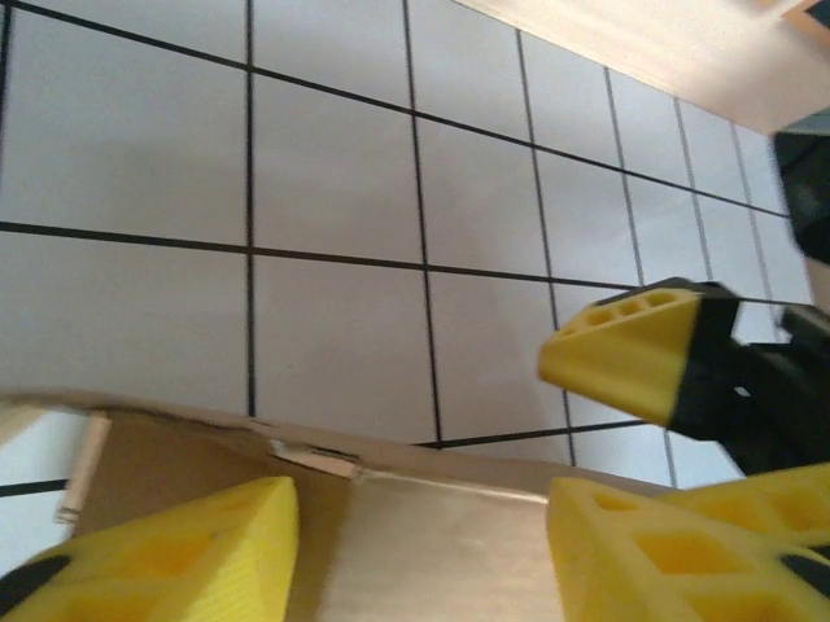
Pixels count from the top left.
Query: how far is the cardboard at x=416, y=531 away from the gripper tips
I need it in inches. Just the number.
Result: 0.4
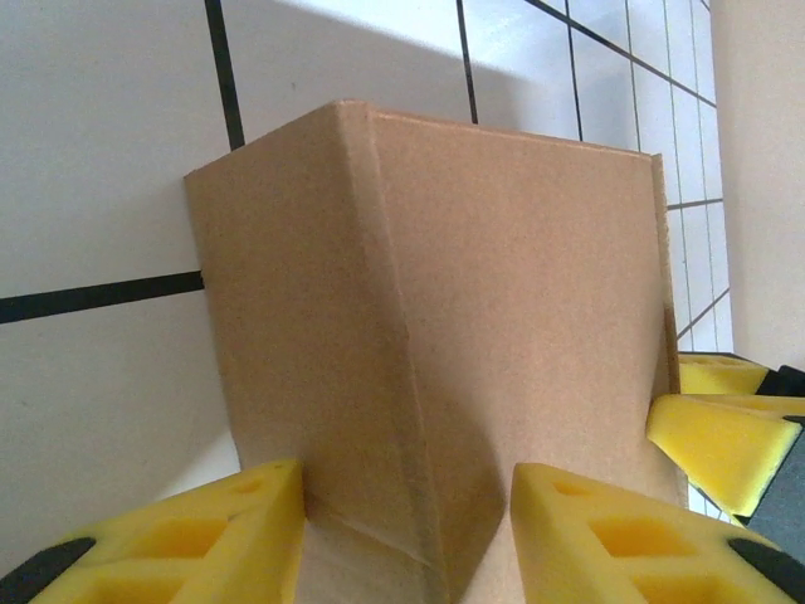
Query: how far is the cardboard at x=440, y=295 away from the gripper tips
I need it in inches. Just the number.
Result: 1.5
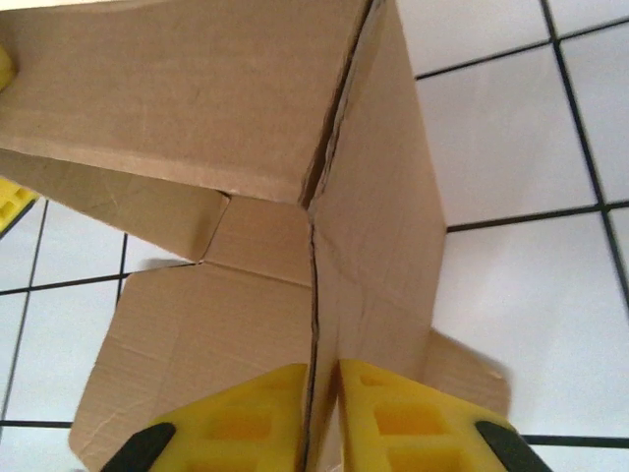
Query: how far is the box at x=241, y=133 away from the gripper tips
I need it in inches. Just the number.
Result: 2.4
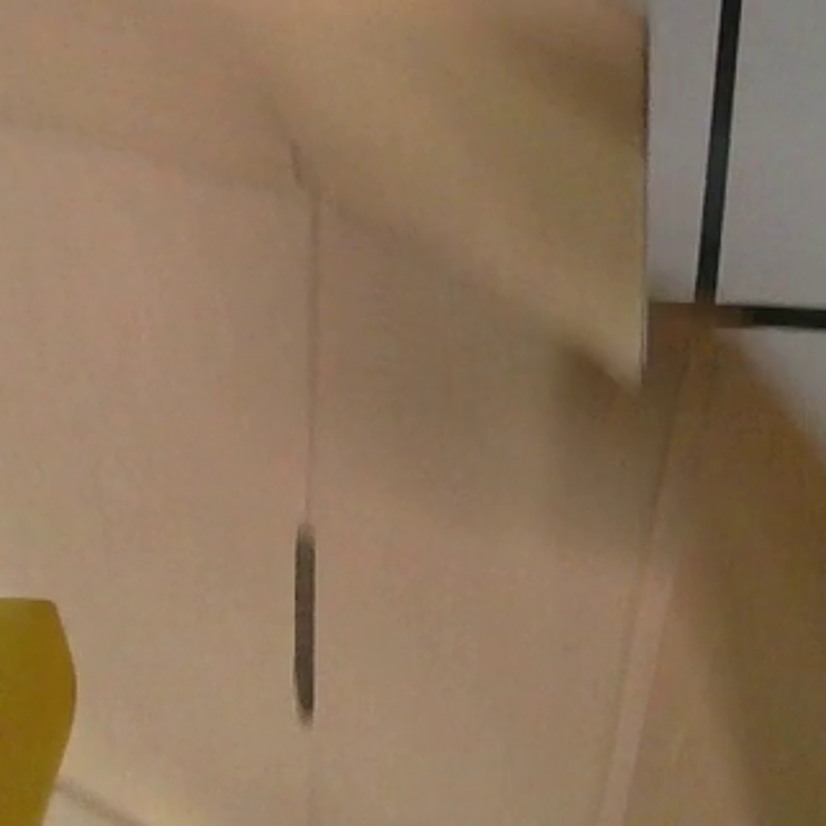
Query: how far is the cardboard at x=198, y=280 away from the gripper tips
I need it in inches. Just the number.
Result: 4.9
